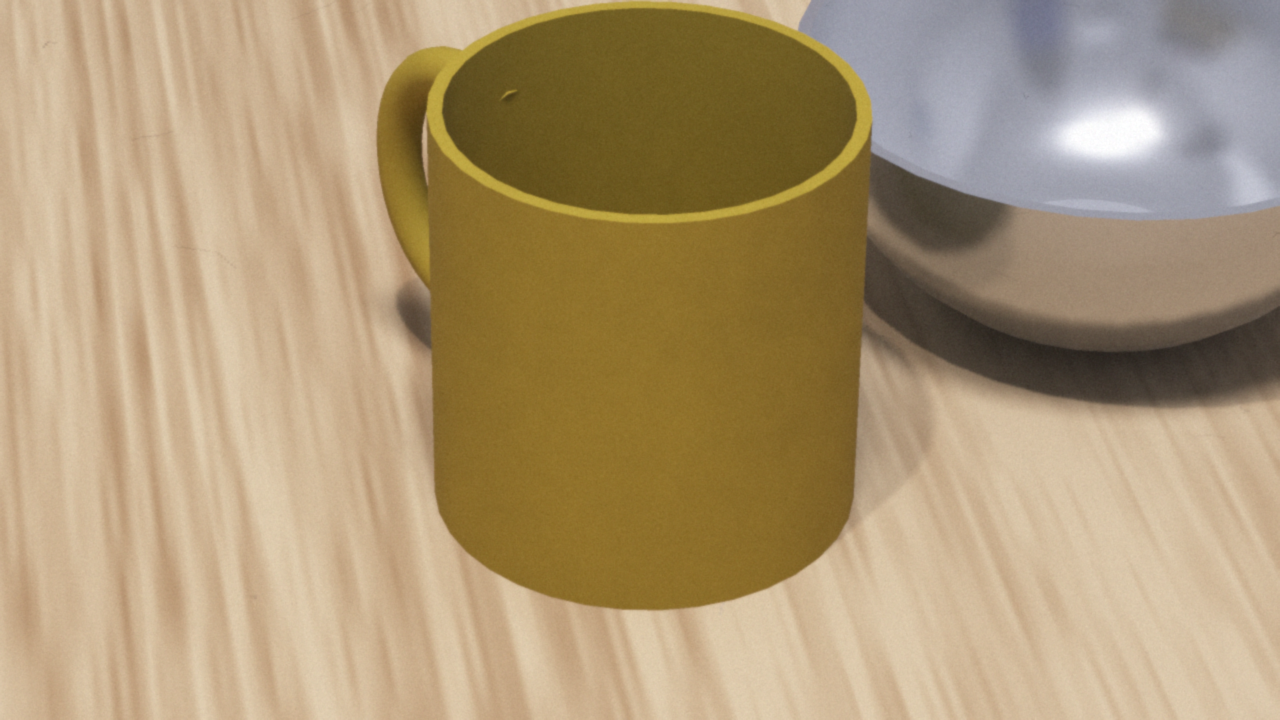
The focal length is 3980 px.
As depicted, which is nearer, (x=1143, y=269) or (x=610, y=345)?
(x=610, y=345)

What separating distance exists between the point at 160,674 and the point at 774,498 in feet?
0.41

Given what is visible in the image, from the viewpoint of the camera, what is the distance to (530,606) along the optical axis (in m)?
0.80

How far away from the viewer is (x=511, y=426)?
784 millimetres

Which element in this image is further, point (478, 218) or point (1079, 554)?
point (1079, 554)

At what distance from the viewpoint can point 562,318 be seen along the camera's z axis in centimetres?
76.4

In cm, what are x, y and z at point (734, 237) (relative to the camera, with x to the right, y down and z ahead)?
(1.8, -2.3, 75.3)

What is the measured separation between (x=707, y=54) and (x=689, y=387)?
8.7cm

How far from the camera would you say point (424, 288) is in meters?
0.90

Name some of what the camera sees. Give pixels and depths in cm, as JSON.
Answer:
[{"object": "bowl", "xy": [1078, 144], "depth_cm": 93.5}]

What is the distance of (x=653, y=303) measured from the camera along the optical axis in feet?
2.49

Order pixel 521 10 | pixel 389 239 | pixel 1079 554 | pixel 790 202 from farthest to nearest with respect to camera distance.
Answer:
pixel 521 10, pixel 389 239, pixel 1079 554, pixel 790 202

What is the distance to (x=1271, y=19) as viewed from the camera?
3.022 feet

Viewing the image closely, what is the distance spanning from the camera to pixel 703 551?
0.79 meters

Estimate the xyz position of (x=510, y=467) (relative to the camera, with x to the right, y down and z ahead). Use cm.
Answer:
(-2.6, 2.1, 79.0)

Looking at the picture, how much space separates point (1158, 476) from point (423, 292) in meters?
0.17

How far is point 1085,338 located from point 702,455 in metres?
0.11

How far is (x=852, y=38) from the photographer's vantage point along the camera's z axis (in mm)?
908
